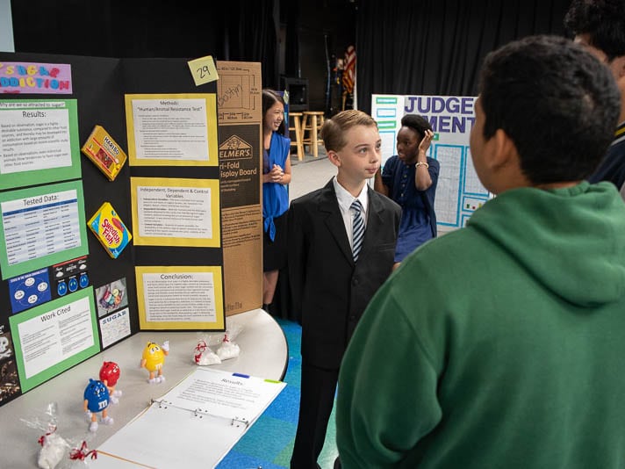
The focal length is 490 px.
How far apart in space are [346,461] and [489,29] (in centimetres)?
587

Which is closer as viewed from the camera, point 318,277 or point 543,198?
point 543,198

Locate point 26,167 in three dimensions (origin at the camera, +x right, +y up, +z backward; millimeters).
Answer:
(-640, 150, -1091)

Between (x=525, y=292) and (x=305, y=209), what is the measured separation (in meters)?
1.14

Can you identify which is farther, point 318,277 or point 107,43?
point 107,43

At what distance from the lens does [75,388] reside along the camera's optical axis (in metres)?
1.17

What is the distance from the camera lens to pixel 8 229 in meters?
1.06

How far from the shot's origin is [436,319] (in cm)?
56

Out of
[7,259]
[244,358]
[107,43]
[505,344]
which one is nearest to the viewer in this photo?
[505,344]

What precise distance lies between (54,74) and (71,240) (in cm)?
39

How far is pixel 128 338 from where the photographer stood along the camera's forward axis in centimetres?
140

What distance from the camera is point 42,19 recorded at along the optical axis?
4.14 meters

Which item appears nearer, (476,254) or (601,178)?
(476,254)

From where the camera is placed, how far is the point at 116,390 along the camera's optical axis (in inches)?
45.3

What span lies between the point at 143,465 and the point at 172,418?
14 cm

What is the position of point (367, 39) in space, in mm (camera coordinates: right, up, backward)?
(697, 2482, -6224)

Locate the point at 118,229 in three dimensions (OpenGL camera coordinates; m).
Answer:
(-0.53, 0.01, -1.33)

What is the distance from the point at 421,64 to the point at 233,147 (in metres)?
4.98

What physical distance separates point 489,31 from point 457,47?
375mm

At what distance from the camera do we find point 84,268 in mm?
1247

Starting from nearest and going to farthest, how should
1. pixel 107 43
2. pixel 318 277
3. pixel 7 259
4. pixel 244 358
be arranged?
1. pixel 7 259
2. pixel 244 358
3. pixel 318 277
4. pixel 107 43

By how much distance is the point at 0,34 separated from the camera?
3523 mm

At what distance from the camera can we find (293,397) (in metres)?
2.63
